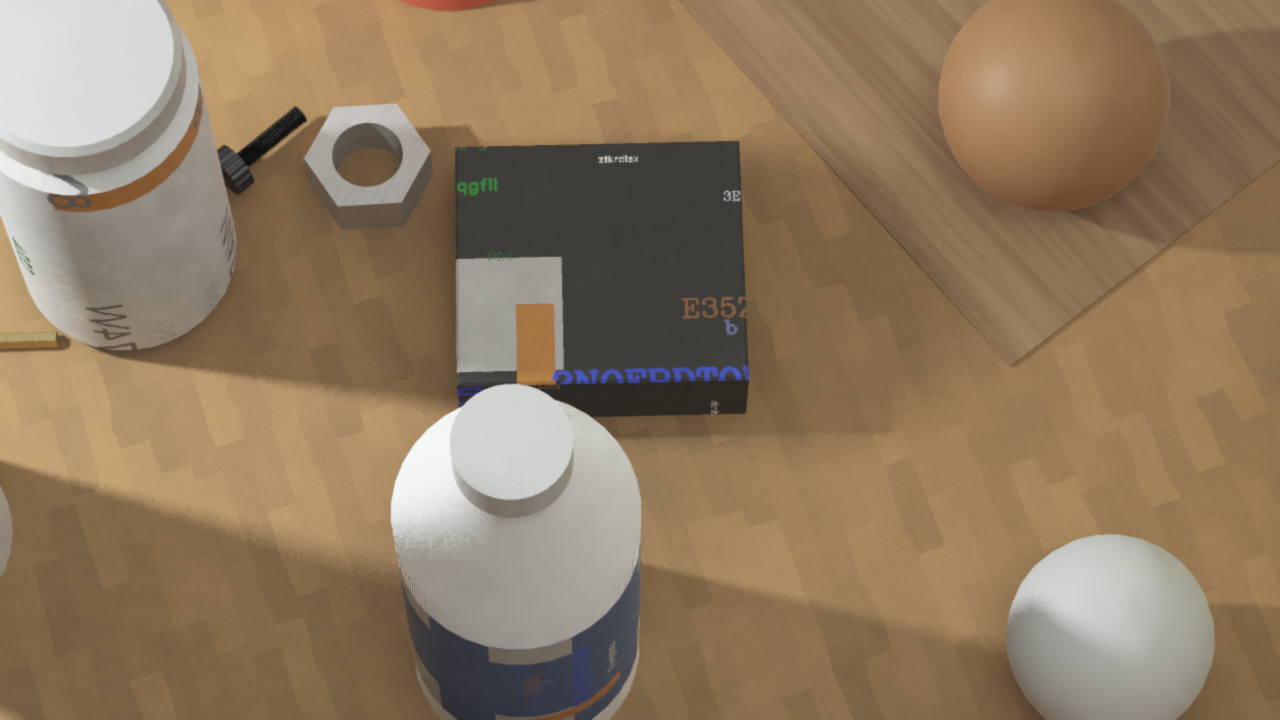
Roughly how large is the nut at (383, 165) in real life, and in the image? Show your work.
True span ≈ 3.7 cm
Edges: (306, 170), (431, 162)
Span in pixels = √((431 - 306)² + (170 - 162)²) = 125 px
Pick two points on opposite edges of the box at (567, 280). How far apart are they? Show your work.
True span ≈ 8.2 cm
Edges: (456, 283), (744, 277)
Span in pixels = √((744 - 456)² + (283 - 277)²) = 288 px
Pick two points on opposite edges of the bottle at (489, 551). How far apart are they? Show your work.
True span ≈ 6.2 cm
Edges: (396, 551), (640, 551)
Span in pixels = 640 - 396 = 244 px
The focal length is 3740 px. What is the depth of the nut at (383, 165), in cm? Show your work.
Depth = focal length × true span / span in pixels = 3740 × 3.7 / 125 = 110.7 cm
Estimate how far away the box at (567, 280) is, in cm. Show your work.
Depth = focal length × true span / span in pixels = 3740 × 8.2 / 288 = 106.5 cm
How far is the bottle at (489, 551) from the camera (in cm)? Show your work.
Depth = focal length × true span / span in pixels = 3740 × 6.2 / 244 = 95.0 cm
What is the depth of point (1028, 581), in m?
1.02
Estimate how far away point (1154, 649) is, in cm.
100.0
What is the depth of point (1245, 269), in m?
1.10
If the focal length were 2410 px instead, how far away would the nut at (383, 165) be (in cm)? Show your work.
Depth = focal length × true span / span in pixels = 2410 × 3.7 / 125 = 71.3 cm
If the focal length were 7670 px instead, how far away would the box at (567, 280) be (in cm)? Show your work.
Depth = focal length × true span / span in pixels = 7670 × 8.2 / 288 = 218.4 cm
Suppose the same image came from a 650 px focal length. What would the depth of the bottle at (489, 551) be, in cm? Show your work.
Depth = focal length × true span / span in pixels = 650 × 6.2 / 244 = 16.5 cm
